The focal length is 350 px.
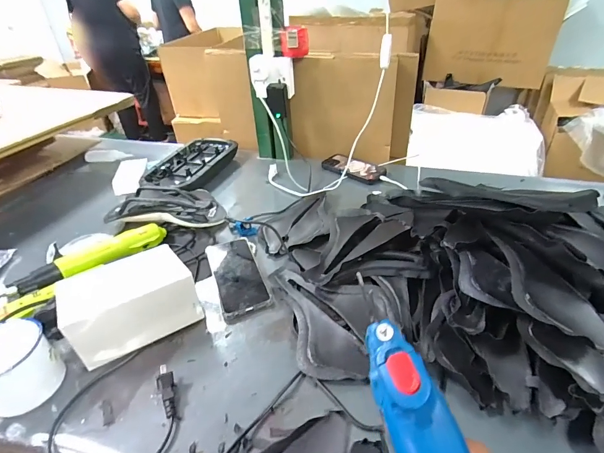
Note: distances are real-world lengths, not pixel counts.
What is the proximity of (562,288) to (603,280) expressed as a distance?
0.04 m

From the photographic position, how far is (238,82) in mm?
1018

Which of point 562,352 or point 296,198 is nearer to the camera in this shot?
point 562,352

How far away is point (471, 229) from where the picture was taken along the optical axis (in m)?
0.48

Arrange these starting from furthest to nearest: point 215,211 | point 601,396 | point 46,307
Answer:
point 215,211, point 46,307, point 601,396

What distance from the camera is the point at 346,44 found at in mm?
2429

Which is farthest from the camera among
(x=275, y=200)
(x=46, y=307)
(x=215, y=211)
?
(x=275, y=200)

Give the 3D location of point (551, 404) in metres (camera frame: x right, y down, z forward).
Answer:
(0.273, 0.194, 0.359)

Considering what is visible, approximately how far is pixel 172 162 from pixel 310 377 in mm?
696

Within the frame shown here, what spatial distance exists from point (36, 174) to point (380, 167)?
89.1cm

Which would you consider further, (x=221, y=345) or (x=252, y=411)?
(x=221, y=345)

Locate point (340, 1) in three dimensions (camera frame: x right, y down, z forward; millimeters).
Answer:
(266, -1515, 2315)

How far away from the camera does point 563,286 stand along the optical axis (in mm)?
382

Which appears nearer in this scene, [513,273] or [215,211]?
[513,273]

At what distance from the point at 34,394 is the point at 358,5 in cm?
272.6

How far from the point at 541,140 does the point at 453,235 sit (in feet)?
7.89

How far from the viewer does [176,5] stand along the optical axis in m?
2.43

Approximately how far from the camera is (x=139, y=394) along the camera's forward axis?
0.45 m

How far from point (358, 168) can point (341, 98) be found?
18.2 cm

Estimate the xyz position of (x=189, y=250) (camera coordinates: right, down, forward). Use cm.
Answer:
(-21.1, 4.5, 67.1)

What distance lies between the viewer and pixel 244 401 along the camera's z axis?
43.4cm

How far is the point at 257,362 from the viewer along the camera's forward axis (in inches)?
18.93

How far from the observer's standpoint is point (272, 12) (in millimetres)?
791
